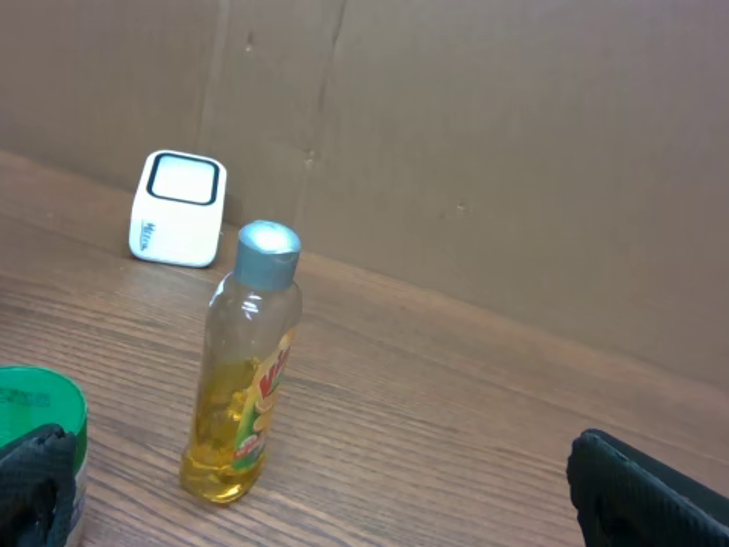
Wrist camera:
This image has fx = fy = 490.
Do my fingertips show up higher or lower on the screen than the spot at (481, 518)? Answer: higher
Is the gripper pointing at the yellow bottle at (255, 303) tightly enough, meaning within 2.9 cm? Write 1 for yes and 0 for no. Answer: 0
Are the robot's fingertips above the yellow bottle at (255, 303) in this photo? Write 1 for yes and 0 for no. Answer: 0
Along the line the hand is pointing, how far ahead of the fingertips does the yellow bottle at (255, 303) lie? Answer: 14.0 cm
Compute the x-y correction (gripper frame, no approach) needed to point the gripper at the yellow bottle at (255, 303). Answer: left 3.9 cm, down 4.3 cm
